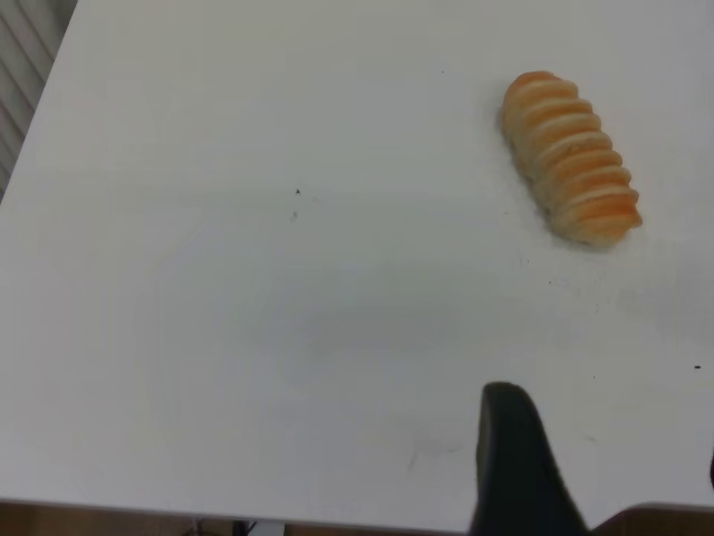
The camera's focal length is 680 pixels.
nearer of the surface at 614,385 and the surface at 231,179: the surface at 614,385
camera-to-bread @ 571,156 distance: 47.2 cm
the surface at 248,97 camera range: 54.7 cm
